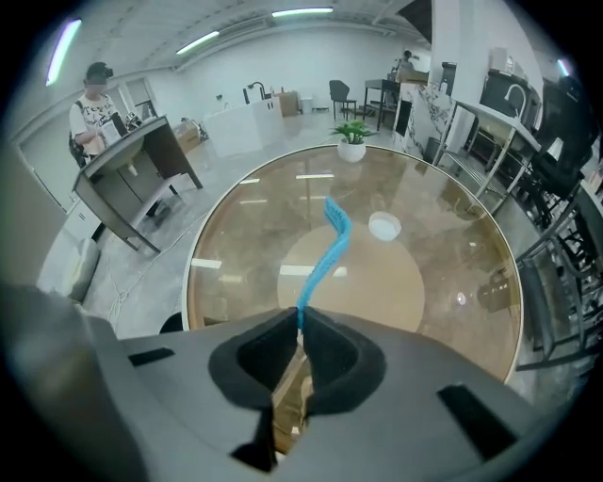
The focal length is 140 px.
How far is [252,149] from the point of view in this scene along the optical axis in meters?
1.517

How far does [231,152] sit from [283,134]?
83.4cm

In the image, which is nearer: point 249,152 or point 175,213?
point 175,213

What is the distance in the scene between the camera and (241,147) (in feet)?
4.908

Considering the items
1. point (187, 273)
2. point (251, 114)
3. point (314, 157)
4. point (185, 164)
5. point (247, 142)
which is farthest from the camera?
point (247, 142)

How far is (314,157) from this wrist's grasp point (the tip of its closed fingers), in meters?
0.347

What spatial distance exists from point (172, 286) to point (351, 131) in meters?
1.008

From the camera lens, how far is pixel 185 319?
0.128 meters

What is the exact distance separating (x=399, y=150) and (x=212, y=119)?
2.216m

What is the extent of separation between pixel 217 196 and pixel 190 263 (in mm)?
1073

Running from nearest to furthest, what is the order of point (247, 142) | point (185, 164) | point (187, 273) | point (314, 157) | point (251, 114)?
1. point (187, 273)
2. point (314, 157)
3. point (185, 164)
4. point (251, 114)
5. point (247, 142)

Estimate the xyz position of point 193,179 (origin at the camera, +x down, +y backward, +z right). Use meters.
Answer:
(-0.553, -1.070, -0.985)

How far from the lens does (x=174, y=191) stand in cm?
118.6

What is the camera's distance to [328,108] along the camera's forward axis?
3048 millimetres

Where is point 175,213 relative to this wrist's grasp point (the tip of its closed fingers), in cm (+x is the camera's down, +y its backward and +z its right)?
(-27.8, -87.9, -107.4)

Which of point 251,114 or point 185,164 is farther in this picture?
point 251,114

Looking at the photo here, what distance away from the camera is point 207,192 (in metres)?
1.084

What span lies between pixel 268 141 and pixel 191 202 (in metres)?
1.220

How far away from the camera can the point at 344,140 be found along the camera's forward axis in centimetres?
25.4

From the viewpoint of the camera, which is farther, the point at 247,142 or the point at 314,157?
the point at 247,142

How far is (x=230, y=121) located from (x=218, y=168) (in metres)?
0.574

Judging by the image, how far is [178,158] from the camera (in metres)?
0.890

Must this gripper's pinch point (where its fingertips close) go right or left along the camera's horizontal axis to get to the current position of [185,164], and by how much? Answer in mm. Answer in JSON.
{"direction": "left", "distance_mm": 991}

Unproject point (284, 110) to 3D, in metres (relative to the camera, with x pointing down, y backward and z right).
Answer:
(-3.176, -2.770, -0.399)

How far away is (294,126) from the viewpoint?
6.854 feet

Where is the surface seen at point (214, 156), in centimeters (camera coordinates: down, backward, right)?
(-117.4, -166.6, -122.2)
